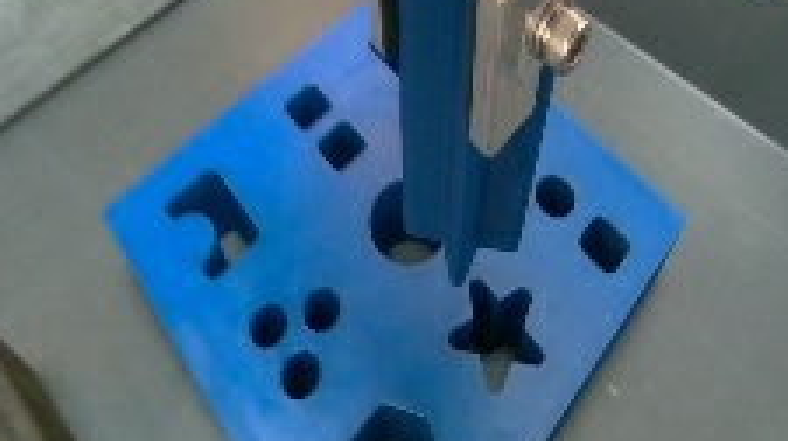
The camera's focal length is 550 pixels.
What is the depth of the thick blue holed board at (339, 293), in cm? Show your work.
Physical size: about 23.8 cm
Opposite edges: (150, 171), (550, 430)
Apparent size = sqrt((550 - 150)^2 + (430 - 171)^2) = 477 px
Distance = focal length * physical size / apparent size = 550 * 23.8 / 477 = 27.4 cm
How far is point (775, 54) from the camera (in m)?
0.37
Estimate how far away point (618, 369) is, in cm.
31.1
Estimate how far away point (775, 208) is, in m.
0.36
